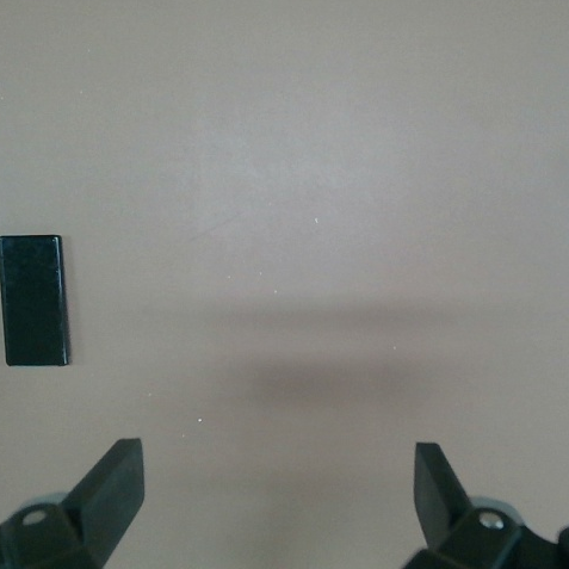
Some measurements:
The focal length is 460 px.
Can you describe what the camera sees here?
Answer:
A plain greyish-beige surface fills most of the view, with a few tiny pale specks and some soft dark shadows or reflections on it. A dark, glossy rectangular object lies at the left edge. Two black gripper fingers reach in from the bottom corners.
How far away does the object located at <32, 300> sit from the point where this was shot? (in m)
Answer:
Roughly 0.549 m.
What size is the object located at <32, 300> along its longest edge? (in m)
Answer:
Roughly 0.157 m.
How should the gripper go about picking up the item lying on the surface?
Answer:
Move left until the whole item is in view, then close the fingers gently across its narrower width, as its glossy surface may be slippery.
